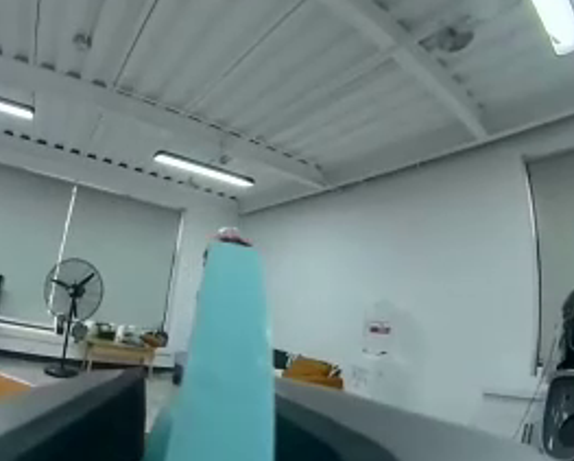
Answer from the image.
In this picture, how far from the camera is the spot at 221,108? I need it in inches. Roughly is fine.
I'd say 109 in.

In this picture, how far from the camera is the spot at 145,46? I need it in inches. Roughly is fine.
I'd say 77 in.

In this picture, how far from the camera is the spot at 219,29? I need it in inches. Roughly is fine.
I'd say 74 in.

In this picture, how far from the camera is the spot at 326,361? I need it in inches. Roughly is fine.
I'd say 143 in.

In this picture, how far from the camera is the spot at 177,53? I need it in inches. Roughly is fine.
I'd say 81 in.

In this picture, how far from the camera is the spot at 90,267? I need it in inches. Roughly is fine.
I'd say 131 in.

